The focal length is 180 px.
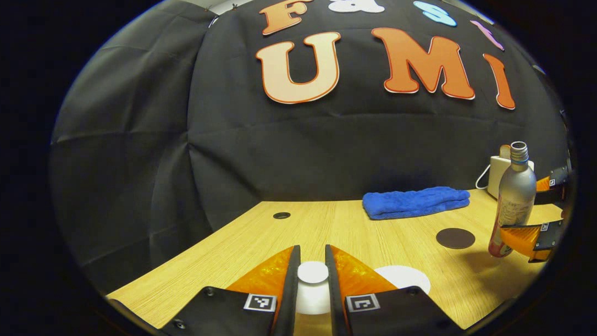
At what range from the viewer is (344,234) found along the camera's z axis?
0.383 meters

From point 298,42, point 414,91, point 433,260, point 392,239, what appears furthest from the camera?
point 298,42

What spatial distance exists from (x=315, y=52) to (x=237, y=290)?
2.298ft

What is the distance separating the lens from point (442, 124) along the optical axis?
1.361ft

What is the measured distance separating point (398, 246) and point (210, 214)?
0.723 metres

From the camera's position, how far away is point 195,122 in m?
0.618

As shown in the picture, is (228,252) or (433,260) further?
(228,252)

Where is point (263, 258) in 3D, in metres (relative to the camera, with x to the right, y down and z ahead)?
(-0.074, 0.203, 0.303)

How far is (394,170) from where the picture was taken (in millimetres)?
539

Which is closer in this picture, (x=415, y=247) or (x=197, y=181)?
(x=415, y=247)

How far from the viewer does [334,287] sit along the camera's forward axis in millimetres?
76

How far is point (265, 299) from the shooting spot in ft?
0.199

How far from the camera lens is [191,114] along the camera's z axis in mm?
610

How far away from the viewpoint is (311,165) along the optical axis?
24.80 inches

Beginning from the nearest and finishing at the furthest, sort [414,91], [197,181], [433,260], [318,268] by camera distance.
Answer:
[318,268]
[433,260]
[414,91]
[197,181]

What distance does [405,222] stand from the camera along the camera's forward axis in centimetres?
37.7

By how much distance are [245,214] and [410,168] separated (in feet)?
1.986

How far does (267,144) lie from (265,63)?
372mm

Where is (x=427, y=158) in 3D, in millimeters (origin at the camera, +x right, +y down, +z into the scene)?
(433, -41, 479)

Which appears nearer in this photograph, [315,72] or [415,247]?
[415,247]

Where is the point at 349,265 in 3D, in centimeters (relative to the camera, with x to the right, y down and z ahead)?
(3.5, 7.7, 10.1)

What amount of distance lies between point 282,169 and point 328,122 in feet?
0.849

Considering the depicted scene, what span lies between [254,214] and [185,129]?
0.473 meters
